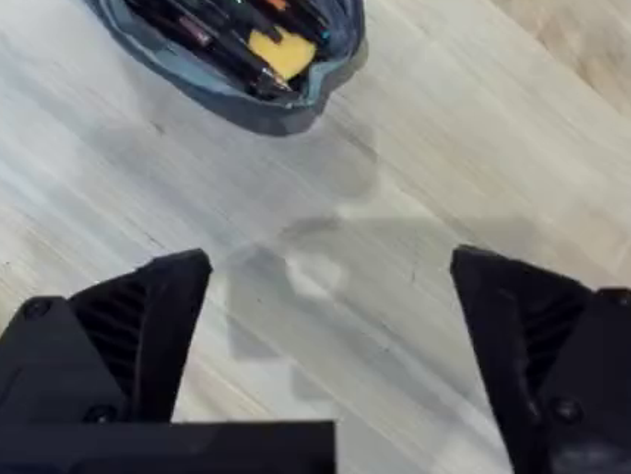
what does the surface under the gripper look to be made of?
Light-coloured wood
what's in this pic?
A robot gripper is open above a pale wooden surface, with a blue-grey container of pens or similar items at the top edge.
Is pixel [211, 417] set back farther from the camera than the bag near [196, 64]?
yes
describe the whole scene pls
Two black gripper fingers reach in from the lower left and lower right, open with nothing between them. Beyond them, a blue-grey pouch-like container holding dark pen-like items and a yellow piece is partly cut off by the top edge. The light, streaky surface below has soft shadows across it.
